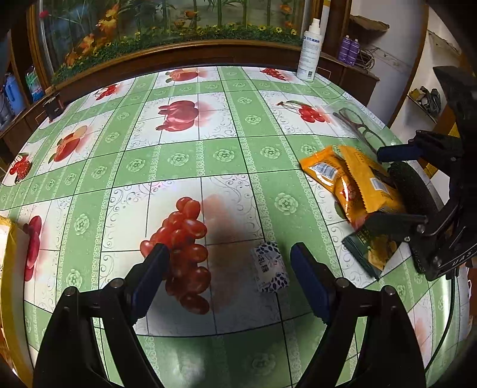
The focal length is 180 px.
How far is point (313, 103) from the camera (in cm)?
28.5
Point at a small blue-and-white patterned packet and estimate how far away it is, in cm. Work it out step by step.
Location: (269, 267)
Edge pixels: (256, 270), (284, 263)
Apparent size = sqrt((284 - 256)^2 + (270 - 263)^2) = 29 px
Actual size: about 1.9 cm
Distance from the camera = focal length * actual size / apparent size = 180 * 1.9 / 29 = 11.8 cm
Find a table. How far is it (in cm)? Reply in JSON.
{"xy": [185, 155], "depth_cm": 19.0}
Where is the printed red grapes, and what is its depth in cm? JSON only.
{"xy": [182, 238], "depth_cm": 13.7}
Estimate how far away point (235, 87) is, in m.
0.298
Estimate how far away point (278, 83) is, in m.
0.326
